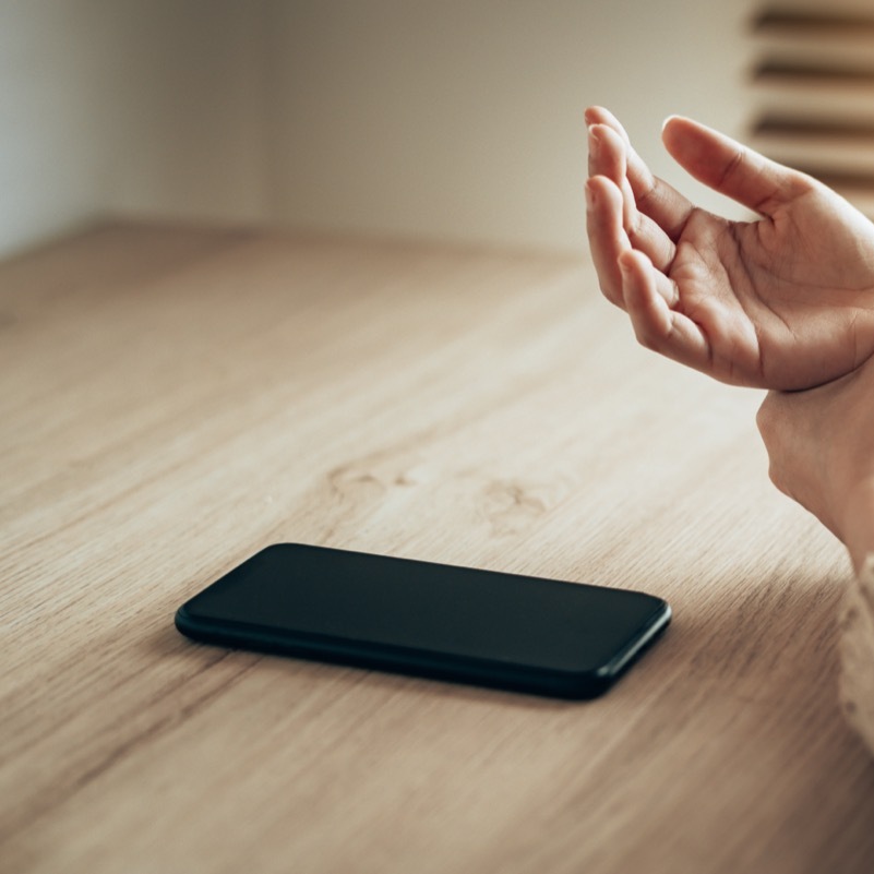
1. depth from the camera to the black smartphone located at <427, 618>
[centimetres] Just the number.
61.6
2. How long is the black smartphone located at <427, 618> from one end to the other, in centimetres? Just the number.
14.0
